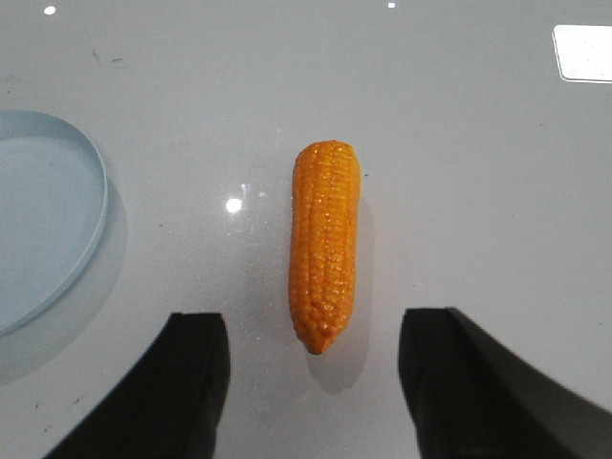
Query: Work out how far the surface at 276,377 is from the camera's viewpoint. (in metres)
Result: roughly 0.275 m
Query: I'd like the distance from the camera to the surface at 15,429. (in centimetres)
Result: roughly 26.8 cm
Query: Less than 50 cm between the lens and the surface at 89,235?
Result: yes
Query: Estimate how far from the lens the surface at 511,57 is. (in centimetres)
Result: roughly 38.6 cm
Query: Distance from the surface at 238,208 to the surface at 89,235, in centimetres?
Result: roughly 10.3 cm
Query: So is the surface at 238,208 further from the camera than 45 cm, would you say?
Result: no
